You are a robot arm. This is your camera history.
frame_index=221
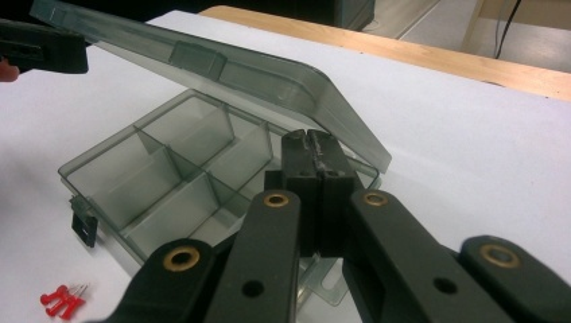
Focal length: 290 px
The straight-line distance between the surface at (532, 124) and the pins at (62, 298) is 39.1 centimeters.
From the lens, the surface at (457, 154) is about 24.7 centimeters away.
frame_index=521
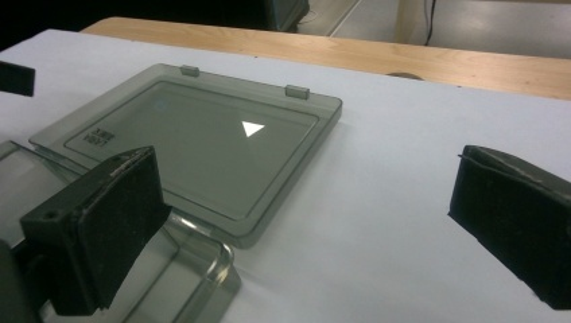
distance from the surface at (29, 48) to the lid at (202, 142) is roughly 39.3 centimeters
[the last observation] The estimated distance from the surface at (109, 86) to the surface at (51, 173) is 16.6 centimeters.
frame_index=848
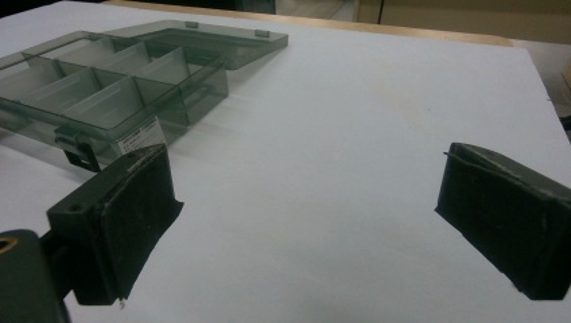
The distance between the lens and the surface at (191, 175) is 20.8 centimeters.
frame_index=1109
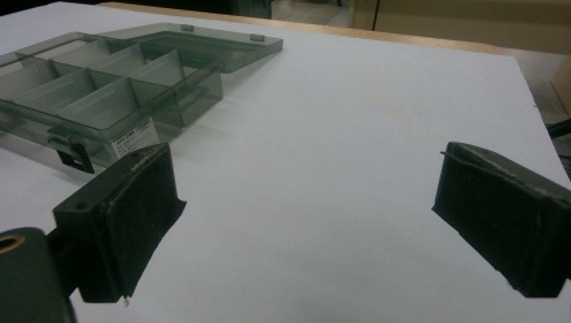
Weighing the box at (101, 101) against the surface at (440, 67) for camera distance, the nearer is the box at (101, 101).
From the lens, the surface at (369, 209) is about 18.4 centimeters away.
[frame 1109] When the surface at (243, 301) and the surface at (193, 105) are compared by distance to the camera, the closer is the surface at (243, 301).
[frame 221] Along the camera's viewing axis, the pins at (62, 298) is 18.2 centimeters out.
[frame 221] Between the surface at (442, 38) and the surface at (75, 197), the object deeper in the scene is the surface at (442, 38).
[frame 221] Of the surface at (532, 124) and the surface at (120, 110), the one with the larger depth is the surface at (120, 110).
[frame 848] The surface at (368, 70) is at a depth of 31.8 centimeters.
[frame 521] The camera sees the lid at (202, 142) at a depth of 23.7 centimeters.
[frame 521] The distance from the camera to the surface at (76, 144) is 25.7 centimeters.
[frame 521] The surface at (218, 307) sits 14.0 centimeters from the camera.
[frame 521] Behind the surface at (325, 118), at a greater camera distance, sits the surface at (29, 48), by 18.9 centimeters.
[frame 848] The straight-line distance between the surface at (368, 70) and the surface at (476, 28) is 137.5 centimeters.
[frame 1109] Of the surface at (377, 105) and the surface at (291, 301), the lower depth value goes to the surface at (291, 301).
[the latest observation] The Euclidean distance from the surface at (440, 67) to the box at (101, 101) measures 34.1 centimeters.
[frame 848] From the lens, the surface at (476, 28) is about 132.7 centimeters away.
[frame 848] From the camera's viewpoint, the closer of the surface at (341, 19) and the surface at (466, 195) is the surface at (466, 195).
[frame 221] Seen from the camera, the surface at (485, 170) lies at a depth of 23.2 centimeters.
